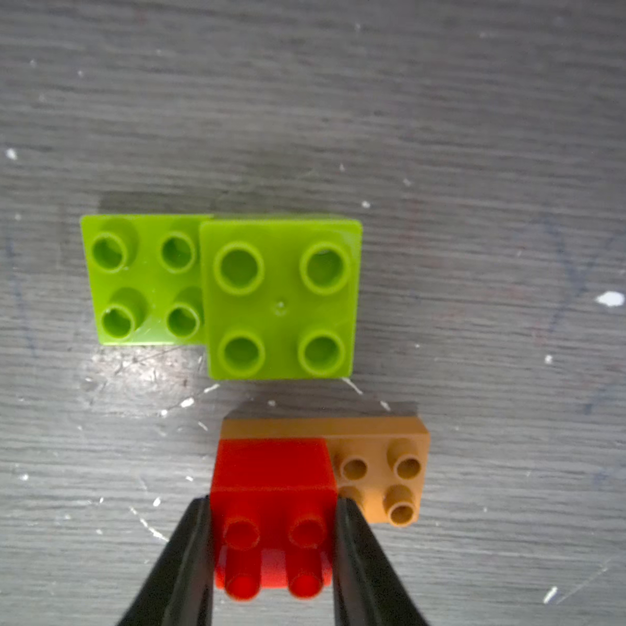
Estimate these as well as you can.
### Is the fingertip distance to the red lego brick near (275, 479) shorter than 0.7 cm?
no

